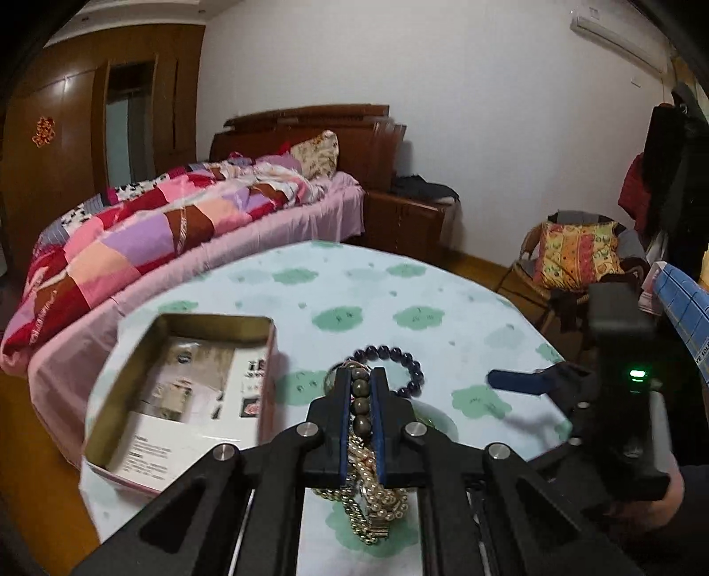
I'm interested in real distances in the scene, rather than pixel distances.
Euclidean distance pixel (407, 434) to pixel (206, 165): 2.50 meters
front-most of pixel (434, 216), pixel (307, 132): pixel (434, 216)
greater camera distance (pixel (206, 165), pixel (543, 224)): pixel (206, 165)
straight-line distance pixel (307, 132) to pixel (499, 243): 1.62 meters
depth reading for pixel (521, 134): 1.27 meters
